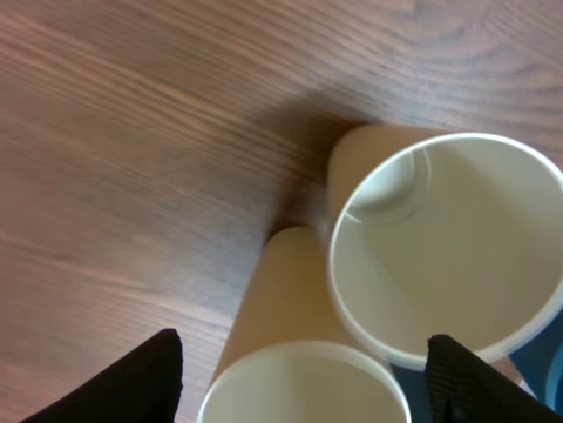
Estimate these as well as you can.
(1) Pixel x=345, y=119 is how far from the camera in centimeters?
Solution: approx. 28.2 centimetres
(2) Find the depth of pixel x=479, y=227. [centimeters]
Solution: approx. 19.6 centimetres
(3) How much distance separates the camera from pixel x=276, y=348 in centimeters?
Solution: approx. 14.8 centimetres
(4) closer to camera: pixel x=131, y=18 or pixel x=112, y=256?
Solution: pixel x=131, y=18
